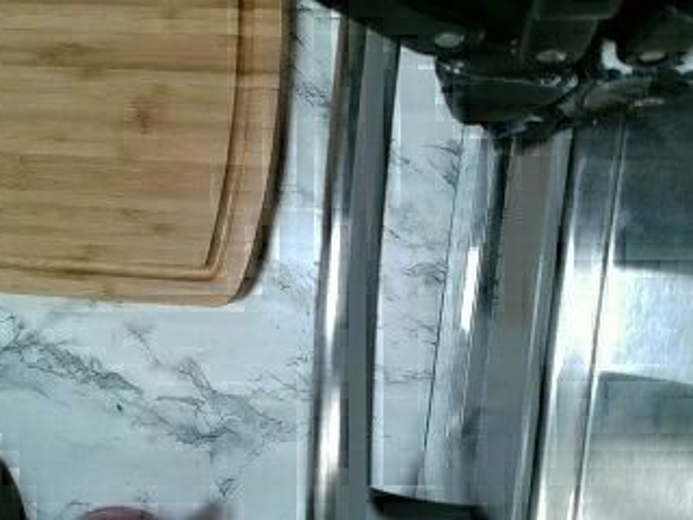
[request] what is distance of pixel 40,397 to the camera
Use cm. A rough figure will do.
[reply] About 44 cm.
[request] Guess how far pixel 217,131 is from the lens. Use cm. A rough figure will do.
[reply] About 39 cm.
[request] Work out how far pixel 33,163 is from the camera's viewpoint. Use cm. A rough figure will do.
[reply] About 41 cm.
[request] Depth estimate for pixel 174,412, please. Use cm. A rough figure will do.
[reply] About 43 cm.
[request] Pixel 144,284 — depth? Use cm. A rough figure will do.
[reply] About 40 cm.
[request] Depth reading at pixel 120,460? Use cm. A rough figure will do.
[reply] About 43 cm.
